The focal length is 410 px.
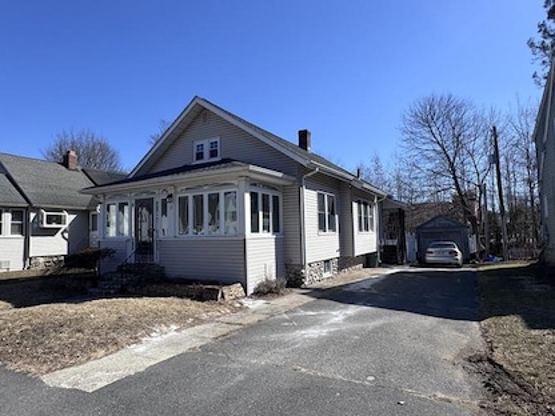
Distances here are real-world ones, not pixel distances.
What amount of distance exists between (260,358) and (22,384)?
3.13 m

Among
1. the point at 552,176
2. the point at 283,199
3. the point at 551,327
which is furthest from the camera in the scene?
the point at 552,176

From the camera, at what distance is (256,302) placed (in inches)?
431

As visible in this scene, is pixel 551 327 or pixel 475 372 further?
pixel 551 327

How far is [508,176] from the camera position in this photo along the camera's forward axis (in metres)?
35.3

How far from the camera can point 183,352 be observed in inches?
252

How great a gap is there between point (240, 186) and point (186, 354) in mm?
6205

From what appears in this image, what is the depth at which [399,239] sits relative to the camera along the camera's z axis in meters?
27.8

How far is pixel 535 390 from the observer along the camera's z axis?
14.6ft

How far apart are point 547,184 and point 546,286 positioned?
9609 millimetres

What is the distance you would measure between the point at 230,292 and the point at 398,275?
8.90 meters

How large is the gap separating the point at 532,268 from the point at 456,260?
4986 millimetres

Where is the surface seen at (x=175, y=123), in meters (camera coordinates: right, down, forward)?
(-3.98, -3.28, 15.81)

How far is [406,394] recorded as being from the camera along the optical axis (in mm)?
4562

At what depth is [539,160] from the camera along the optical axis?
22.5 metres

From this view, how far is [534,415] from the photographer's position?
12.7 ft

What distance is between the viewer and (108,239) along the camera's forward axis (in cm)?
1499

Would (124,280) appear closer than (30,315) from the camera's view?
No

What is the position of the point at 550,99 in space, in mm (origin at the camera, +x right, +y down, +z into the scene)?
(11732, -4666, 17763)

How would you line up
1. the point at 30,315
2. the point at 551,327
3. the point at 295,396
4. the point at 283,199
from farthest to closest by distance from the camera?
the point at 283,199
the point at 30,315
the point at 551,327
the point at 295,396

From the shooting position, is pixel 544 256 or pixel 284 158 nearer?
pixel 284 158

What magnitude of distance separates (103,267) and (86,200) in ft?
38.8

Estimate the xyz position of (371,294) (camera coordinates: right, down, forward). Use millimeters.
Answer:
(2734, 2519, 11880)
